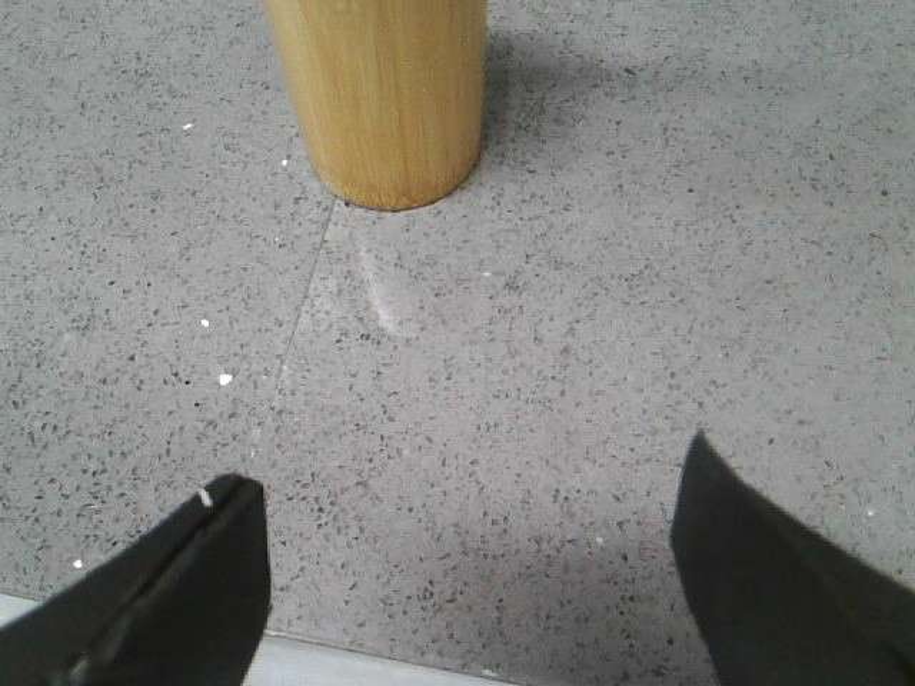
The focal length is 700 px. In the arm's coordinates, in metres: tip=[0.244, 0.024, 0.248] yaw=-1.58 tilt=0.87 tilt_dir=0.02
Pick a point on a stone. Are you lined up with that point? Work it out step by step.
Stone: pixel (293, 345)
Going straight down, the gripper lands at: (484, 623)
Error right in the image ≈ -0.073 m
Error up in the image ≈ 0.103 m
Image right, in the arm's axes = (cos(yaw), sin(yaw)) = (cos(-1.58), sin(-1.58)) = (-0.009, -1.000)
Image up, in the arm's axes = (-sin(yaw), cos(yaw)) = (1.000, -0.009)
Move = error right × image right + error up × image up = -0.073 × (-0.009, -1.000) + 0.103 × (1.000, -0.009) = (0.104, 0.072) m
New position = tip + move = (0.244, 0.024) + (0.104, 0.072) = (0.348, 0.096) m
Distance to move = √(0.104² + 0.072²) = 0.126 m
Lined up (within 0.02 m)? 0.126 ≥ 0.02, so no
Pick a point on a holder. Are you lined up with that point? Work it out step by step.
Holder: pixel (383, 93)
Going straight down, the gripper lands at: (484, 623)
Error right in the image ≈ -0.030 m
Error up in the image ≈ 0.167 m
Image right, in the arm's axes = (cos(yaw), sin(yaw)) = (cos(-1.58), sin(-1.58)) = (-0.009, -1.000)
Image up, in the arm's axes = (-sin(yaw), cos(yaw)) = (1.000, -0.009)
Move = error right × image right + error up × image up = -0.030 × (-0.009, -1.000) + 0.167 × (1.000, -0.009) = (0.167, 0.028) m
New position = tip + move = (0.244, 0.024) + (0.167, 0.028) = (0.411, 0.052) m
Distance to move = √(0.167² + 0.028²) = 0.169 m
Lined up (within 0.02 m)? 0.169 ≥ 0.02, so no
